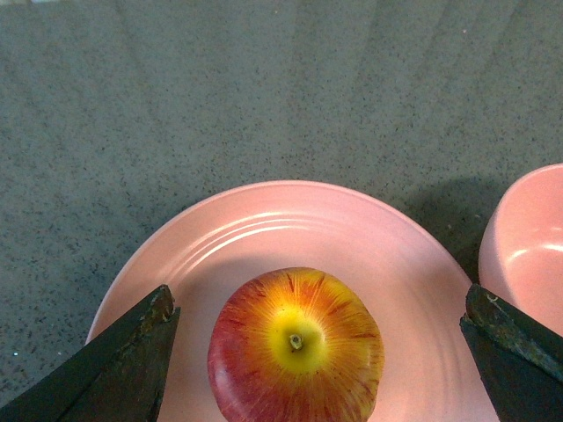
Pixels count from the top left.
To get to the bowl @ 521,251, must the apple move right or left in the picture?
right

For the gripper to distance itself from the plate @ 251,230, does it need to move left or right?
right

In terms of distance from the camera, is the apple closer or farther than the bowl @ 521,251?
closer

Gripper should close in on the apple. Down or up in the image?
down

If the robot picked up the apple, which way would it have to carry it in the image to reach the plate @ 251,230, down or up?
up

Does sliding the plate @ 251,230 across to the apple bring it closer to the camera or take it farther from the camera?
closer

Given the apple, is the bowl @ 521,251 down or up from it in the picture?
up

